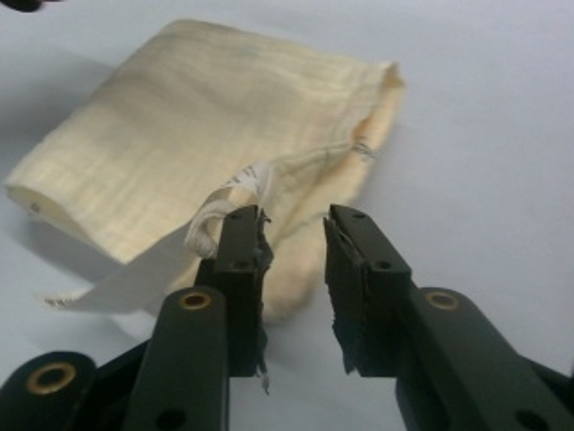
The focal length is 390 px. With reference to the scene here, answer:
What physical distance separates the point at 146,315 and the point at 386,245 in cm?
10.4

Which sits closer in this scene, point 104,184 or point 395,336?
point 395,336

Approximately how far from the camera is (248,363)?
76mm

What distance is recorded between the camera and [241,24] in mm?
274

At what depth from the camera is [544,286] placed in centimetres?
16.2

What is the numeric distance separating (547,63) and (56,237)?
293mm

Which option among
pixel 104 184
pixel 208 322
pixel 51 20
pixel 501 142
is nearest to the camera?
pixel 208 322

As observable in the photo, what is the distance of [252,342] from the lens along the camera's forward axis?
75mm

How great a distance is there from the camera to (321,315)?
0.154m

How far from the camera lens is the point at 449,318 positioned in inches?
2.60

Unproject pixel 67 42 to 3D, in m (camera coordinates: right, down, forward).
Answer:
(-0.157, -0.124, 0.266)

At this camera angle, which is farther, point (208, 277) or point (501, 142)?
point (501, 142)

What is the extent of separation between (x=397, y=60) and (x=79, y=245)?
0.212 meters

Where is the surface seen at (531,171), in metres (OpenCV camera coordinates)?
(0.119, -0.021, 0.197)

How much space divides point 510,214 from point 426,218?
0.126ft

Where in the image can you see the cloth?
(214, 115)

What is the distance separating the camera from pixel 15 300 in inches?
6.05

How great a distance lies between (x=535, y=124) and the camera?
21.6cm
